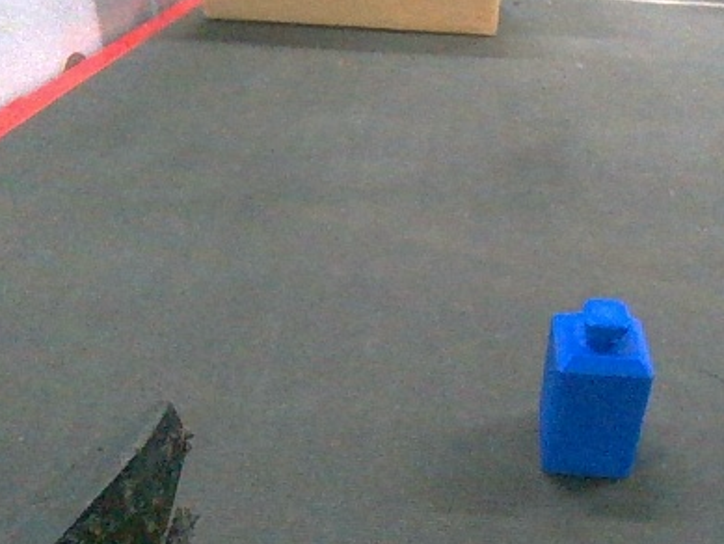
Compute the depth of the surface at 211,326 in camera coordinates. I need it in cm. 50.5cm
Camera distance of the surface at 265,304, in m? 0.525m
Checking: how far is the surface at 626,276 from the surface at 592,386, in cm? 22.3cm
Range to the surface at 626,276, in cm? 54.4cm
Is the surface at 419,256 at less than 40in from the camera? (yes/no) yes
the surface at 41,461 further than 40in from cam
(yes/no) no
